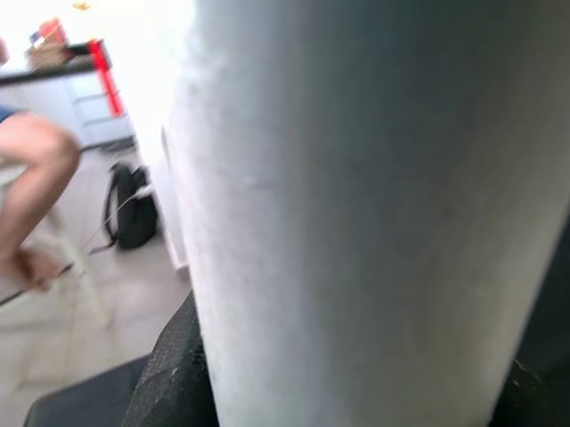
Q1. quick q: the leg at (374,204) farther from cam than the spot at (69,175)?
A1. No.

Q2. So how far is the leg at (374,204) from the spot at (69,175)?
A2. 41.2 in.

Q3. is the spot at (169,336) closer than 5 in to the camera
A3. Yes.

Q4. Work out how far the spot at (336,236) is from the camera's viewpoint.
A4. 1.9 in.

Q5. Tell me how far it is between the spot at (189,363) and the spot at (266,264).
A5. 1.0 in.

